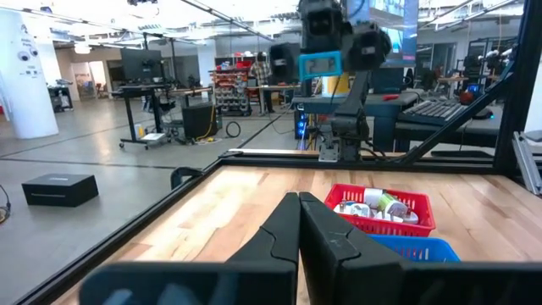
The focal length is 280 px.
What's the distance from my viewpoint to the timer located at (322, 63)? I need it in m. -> 0.408 meters.
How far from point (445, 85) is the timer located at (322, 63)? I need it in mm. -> 4774 millimeters.
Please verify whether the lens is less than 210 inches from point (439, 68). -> Yes.
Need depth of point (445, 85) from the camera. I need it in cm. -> 427.3 centimeters.
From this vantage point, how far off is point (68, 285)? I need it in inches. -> 13.7 inches.
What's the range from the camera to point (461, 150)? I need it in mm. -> 805 millimeters.
